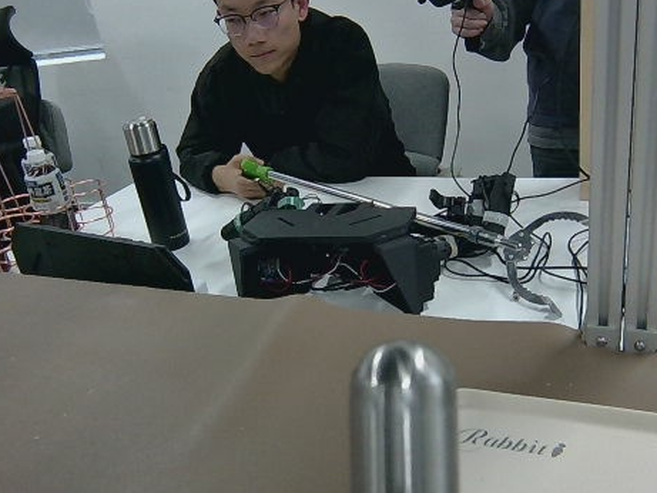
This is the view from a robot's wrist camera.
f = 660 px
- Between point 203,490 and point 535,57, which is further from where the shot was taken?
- point 535,57
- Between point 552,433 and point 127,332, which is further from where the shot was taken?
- point 127,332
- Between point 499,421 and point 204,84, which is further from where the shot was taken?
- point 204,84
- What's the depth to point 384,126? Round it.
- 151 cm
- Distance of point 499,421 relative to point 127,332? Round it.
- 45 cm
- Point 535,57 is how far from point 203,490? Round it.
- 136 cm
